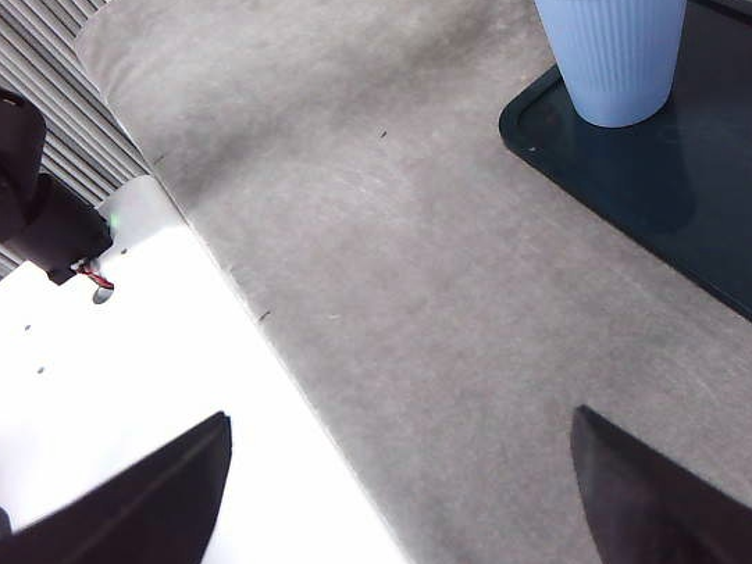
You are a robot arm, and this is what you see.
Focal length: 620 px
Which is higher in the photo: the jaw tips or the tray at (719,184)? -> In the photo, the tray at (719,184) appears higher than the jaw tips.
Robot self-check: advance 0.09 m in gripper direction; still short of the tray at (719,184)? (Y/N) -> Y
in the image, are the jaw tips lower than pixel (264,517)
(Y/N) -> N.
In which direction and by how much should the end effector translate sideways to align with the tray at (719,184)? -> Estimate: 16.7 cm to the right.
